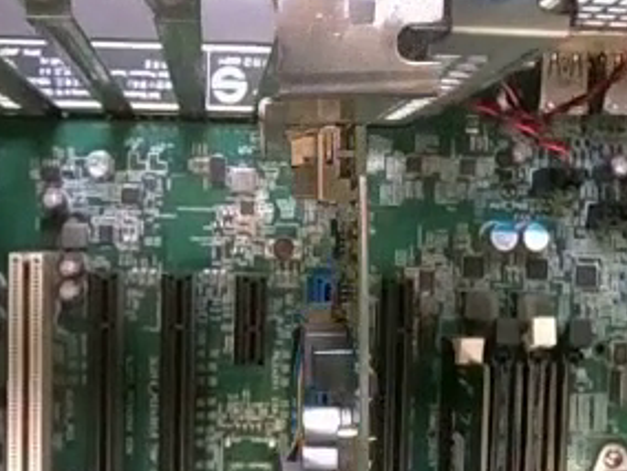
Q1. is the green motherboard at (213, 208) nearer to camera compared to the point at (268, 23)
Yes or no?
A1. No

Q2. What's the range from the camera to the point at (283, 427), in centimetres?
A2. 25cm

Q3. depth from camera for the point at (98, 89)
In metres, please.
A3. 0.20m

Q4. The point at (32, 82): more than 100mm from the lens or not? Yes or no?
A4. Yes

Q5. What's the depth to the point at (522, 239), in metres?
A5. 0.25m

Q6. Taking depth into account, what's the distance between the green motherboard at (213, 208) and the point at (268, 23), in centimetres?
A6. 10cm

